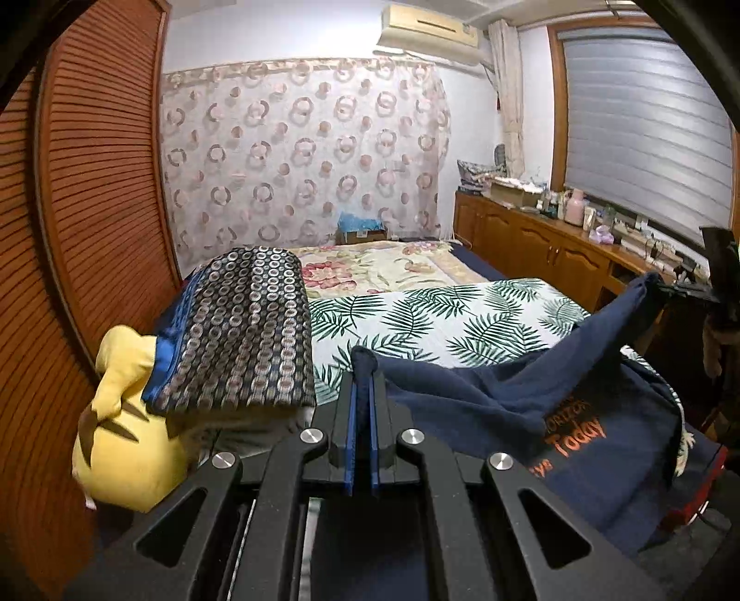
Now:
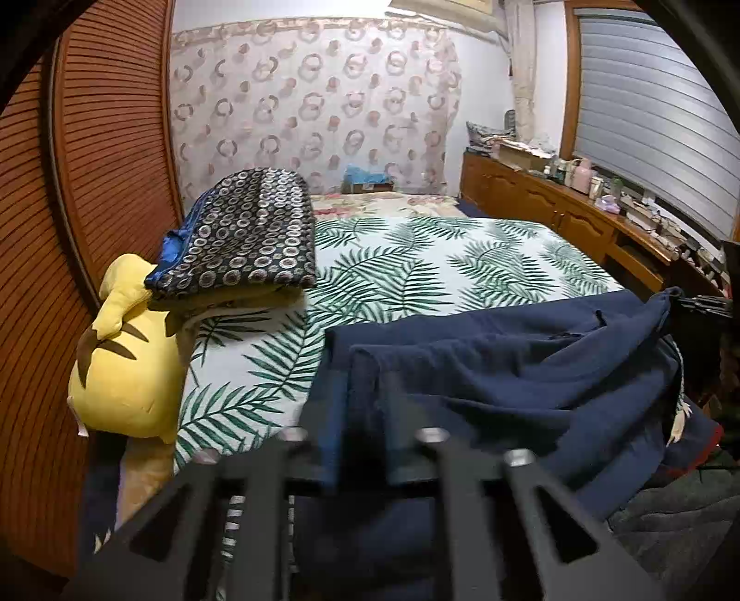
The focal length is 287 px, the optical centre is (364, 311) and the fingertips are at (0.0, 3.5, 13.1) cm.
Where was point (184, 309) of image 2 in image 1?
[184, 420]
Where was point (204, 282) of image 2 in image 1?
[202, 407]
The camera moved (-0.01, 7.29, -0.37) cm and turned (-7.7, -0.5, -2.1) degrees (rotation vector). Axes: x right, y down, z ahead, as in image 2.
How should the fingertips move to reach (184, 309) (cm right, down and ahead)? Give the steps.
In image 1: (184, 420)
Lens distortion: too large to triangulate
Depth ≈ 24.8 cm
Right of the camera ≈ -18.1 cm
Down from the camera ≈ -0.2 cm
Offset = (right, down, depth) - fingertips = (-18.1, -0.2, 24.8) - (0.0, 3.5, 13.1) = (-18.1, -3.7, 11.7) cm
Would the fingertips close on that exact spot? no
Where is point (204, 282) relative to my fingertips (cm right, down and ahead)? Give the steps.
In image 1: (202, 407)
Lens distortion: too large to triangulate
Depth ≈ 22.2 cm
Right of the camera ≈ -13.9 cm
Down from the camera ≈ -2.5 cm
Offset = (right, down, depth) - fingertips = (-13.9, -2.5, 22.2) - (0.0, 3.5, 13.1) = (-13.9, -6.0, 9.1) cm
Would the fingertips close on that exact spot? no
